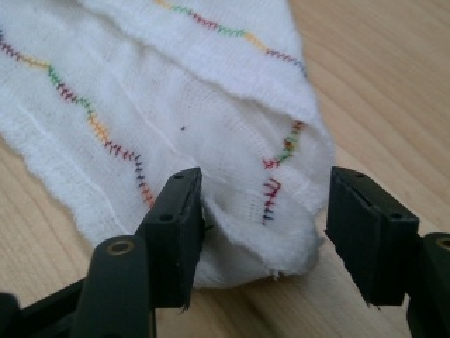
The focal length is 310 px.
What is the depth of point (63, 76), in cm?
11.8
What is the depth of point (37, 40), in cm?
13.1
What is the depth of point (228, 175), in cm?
10.5
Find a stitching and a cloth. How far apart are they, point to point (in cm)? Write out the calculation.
Stitching: pixel (127, 155), depth ≈ 10.4 cm
Cloth: pixel (134, 90), depth ≈ 12.0 cm
Gap in the image plane ≈ 2.6 cm
Depth gap = 12.0 - 10.4 = 1.6 cm
Distance = √(gap in the image plane² + depth gap²) = √(2.6² + 1.6²) = 3.1 cm
